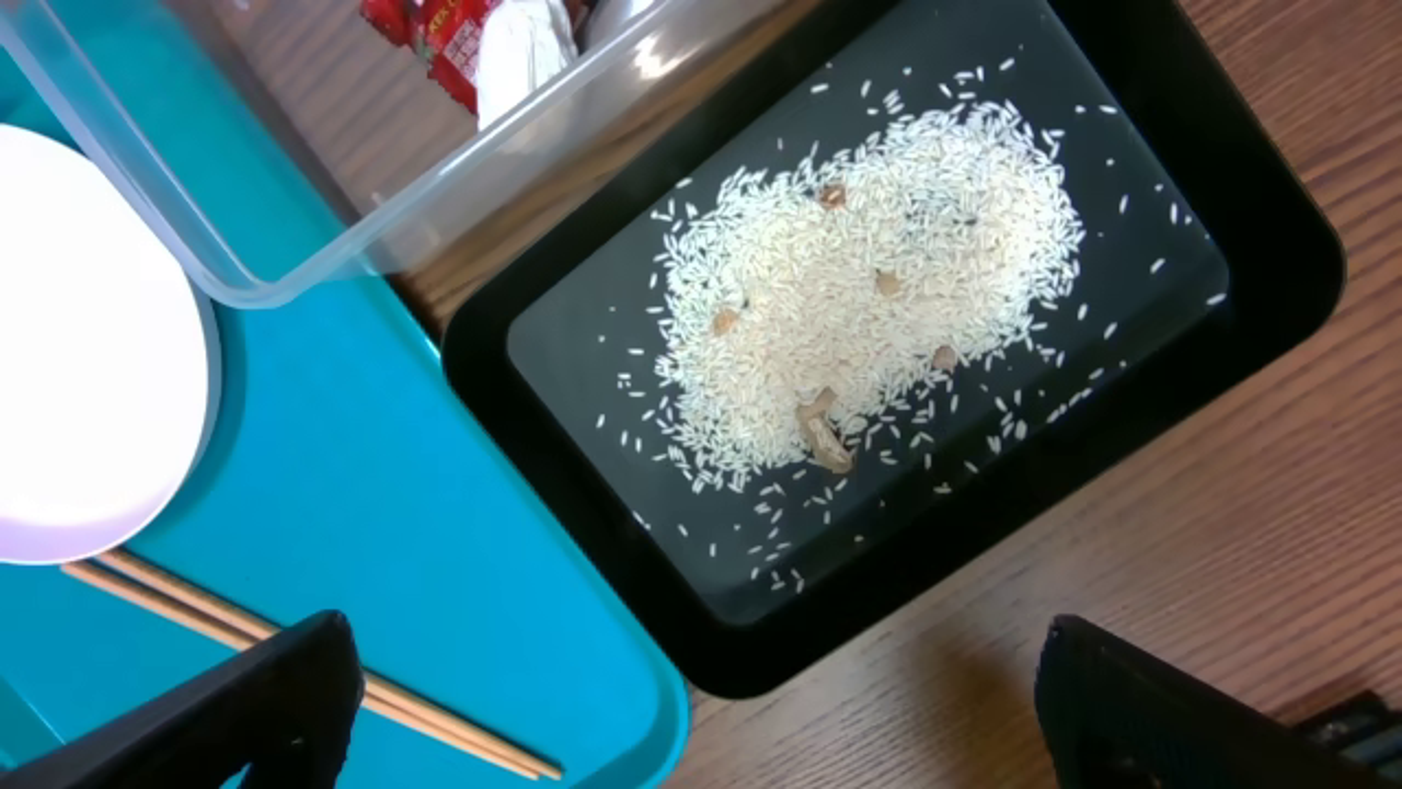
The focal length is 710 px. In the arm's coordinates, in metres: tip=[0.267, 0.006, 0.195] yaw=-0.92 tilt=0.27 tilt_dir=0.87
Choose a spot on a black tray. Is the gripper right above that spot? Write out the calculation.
Black tray: pixel (741, 634)
Going straight down, the gripper lands at: (727, 396)
Offset right in the picture ≈ 0.006 m
Offset up in the picture ≈ -0.105 m
Picture right, in the arm's axes = (cos(yaw), sin(yaw)) = (cos(-0.92), sin(-0.92)) = (0.606, -0.796)
Picture up, in the arm's axes = (-sin(yaw), cos(yaw)) = (0.796, 0.606)
Move = offset right * picture right + offset up * picture up = 0.006 * (0.606, -0.796) + (-0.105) * (0.796, 0.606) = (-0.080, -0.068) m
Target = tip + move = (0.267, 0.006) + (-0.080, -0.068) = (0.187, -0.062) m
Length of the move = sqrt((-0.080)^2 + (-0.068)^2) = 0.105 m
Lined up (within 0.02 m)? 0.105 >= 0.02, so no
